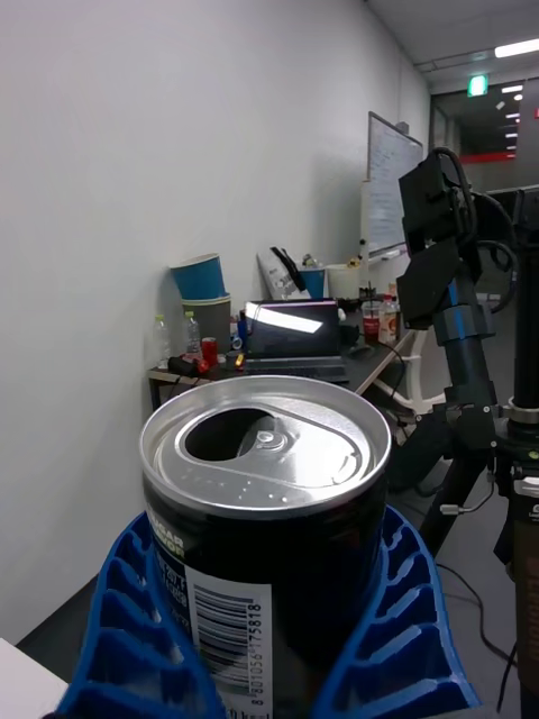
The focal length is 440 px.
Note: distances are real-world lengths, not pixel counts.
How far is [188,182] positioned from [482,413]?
1.67 meters

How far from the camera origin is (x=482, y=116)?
18.689ft

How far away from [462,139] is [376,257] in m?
4.07

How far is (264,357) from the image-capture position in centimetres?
168.3

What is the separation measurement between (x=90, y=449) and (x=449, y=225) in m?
1.39

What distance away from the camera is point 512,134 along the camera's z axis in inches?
218.08

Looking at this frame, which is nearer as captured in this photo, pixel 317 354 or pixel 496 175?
pixel 317 354

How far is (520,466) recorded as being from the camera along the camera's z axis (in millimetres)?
502

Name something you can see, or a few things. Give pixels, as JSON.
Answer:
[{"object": "can", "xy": [264, 506]}]

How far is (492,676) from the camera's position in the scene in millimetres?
1247

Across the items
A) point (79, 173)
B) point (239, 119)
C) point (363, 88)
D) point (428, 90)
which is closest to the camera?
point (79, 173)

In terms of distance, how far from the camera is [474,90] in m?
5.33

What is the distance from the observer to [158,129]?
1.59m

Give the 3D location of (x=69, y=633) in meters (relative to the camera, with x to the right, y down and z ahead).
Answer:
(-0.622, 0.857, 1.378)

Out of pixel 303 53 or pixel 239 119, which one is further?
pixel 303 53

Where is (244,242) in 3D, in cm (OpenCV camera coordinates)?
(-10.3, -59.0, 216.0)

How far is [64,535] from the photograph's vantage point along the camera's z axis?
4.643 ft

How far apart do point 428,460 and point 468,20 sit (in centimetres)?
496.6
